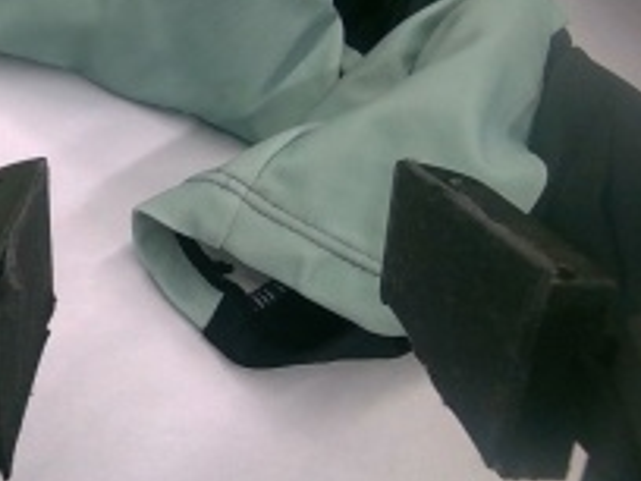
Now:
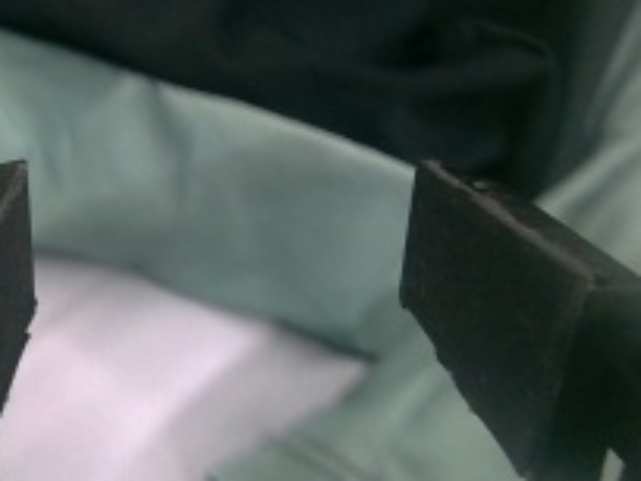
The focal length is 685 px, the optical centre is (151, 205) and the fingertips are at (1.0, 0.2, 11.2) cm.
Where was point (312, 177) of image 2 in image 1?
out of view
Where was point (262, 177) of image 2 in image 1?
out of view
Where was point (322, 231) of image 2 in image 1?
[218, 21]
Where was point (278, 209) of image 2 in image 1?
[181, 2]
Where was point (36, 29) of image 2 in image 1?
out of view
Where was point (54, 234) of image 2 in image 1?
[4, 40]
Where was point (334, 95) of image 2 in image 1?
out of view
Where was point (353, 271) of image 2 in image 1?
[247, 59]
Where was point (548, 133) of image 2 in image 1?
out of view
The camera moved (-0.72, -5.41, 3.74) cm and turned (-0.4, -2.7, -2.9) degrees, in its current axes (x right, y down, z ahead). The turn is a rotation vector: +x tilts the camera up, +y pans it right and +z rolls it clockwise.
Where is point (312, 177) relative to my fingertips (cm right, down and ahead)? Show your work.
In image 1: out of view, so can't triangulate
Estimated depth ≈ 13.5 cm
Right of the camera = (x - centre x) × depth / focal length = (312 - 151) × 13.5 / 685 = 3.2 cm
Down from the camera = (y - centre y) × depth / focal length = (177 - 205) × 13.5 / 685 = -0.6 cm
Offset = (right, down, depth) - fingertips = (3.2, -0.6, 13.5) - (1.0, 0.2, 11.2) = (2.2, -0.8, 2.3) cm
Between the fingers? no
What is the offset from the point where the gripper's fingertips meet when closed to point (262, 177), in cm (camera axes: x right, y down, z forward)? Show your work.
In image 1: out of view, so can't triangulate
Estimated depth ≈ 13.6 cm
Right of the camera = (x - centre x) × depth / focal length = (262 - 151) × 13.6 / 685 = 2.2 cm
Down from the camera = (y - centre y) × depth / focal length = (177 - 205) × 13.6 / 685 = -0.6 cm
Offset = (right, down, depth) - fingertips = (2.2, -0.6, 13.6) - (1.0, 0.2, 11.2) = (1.2, -0.8, 2.4) cm
Between the fingers? no
